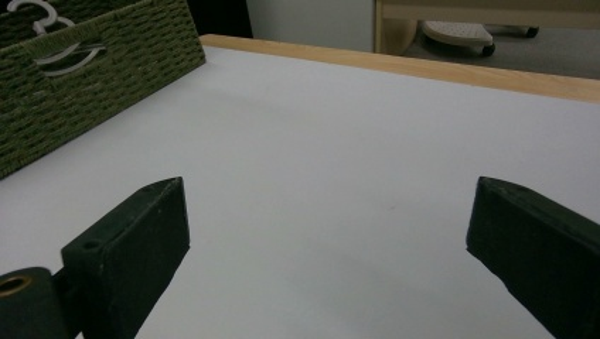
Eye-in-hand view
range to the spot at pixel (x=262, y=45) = 0.601 metres.
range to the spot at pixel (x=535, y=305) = 0.072 metres.
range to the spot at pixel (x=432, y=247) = 0.223 metres.
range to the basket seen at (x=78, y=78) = 0.393 metres.
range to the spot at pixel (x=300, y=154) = 0.321 metres.
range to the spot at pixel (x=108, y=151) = 0.376 metres.
